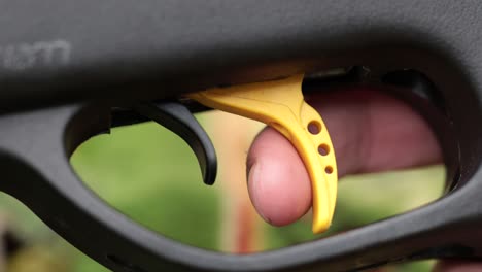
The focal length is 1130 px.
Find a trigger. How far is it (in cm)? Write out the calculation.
Pixel: (185, 132)
Opposite edges: (151, 103), (216, 172)
Apparent size = √((216 - 151)² + (172 - 103)²) = 95 px
Physical size ≈ 1.6 cm
Distance = focal length · physical size / apparent size = 1130 · 1.6 / 95 = 19.0 cm
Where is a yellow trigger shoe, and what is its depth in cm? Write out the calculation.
Pixel: (293, 126)
Opposite edges: (245, 85), (336, 196)
Apparent size = √((336 - 245)² + (196 - 85)²) = 144 px
Physical size ≈ 2.6 cm
Distance = focal length · physical size / apparent size = 1130 · 2.6 / 144 = 20.4 cm
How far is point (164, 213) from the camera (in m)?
0.30
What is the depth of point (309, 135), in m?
0.21
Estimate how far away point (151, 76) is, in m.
0.19
